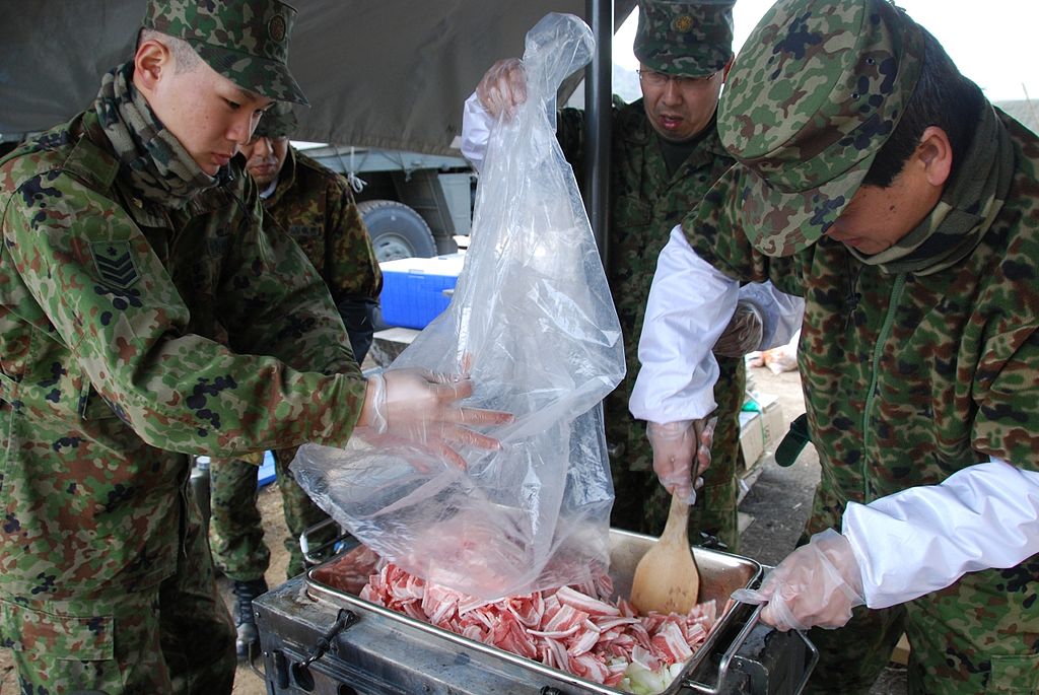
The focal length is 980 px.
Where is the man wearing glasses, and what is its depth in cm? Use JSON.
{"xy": [355, 301], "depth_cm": 243.9}
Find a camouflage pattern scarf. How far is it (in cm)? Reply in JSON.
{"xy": [956, 208], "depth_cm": 117.4}
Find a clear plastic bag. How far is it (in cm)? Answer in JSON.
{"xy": [516, 371], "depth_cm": 141.4}
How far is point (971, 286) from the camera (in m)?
1.220
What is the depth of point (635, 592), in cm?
151.8
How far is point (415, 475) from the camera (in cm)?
143.4
